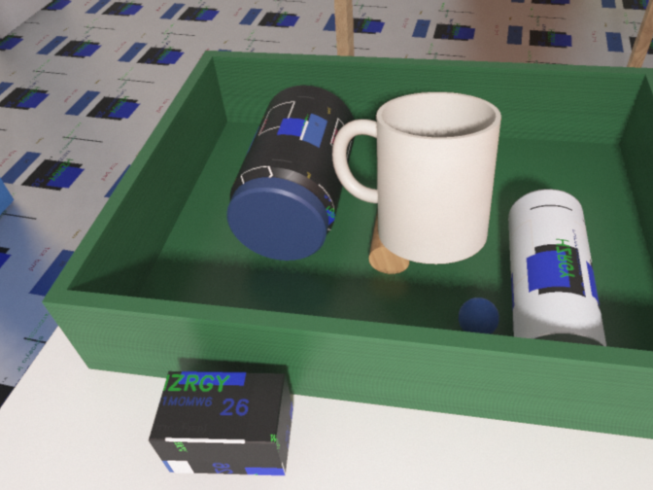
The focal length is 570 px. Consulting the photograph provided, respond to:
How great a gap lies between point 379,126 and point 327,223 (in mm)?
91

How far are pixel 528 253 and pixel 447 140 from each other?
105 millimetres

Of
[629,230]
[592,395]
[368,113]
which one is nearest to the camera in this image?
[592,395]

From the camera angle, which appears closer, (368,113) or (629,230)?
(629,230)

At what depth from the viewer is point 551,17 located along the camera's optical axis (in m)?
2.21

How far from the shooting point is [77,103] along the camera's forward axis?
1991 mm

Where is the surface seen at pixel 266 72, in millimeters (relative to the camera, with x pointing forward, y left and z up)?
(536, 56, 161)

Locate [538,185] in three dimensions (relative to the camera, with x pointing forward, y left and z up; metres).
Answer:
(0.490, -0.184, 0.052)

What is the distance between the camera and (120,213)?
402 millimetres

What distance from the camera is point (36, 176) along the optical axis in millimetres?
1725

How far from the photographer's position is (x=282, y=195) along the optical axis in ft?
1.29

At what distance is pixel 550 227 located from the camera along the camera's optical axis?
15.06 inches

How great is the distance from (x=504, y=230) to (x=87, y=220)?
4.507 feet

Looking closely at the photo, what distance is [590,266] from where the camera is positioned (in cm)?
37.0

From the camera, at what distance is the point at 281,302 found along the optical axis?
0.42 meters

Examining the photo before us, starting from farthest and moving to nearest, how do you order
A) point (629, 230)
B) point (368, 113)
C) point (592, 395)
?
point (368, 113)
point (629, 230)
point (592, 395)

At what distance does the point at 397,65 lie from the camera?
1.660 ft

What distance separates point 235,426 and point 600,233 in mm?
317

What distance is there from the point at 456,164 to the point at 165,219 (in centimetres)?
24.7

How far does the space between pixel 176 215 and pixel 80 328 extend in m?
0.15

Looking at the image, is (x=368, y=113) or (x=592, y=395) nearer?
(x=592, y=395)

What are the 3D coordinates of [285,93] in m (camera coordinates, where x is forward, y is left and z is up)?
(0.473, 0.034, 0.125)
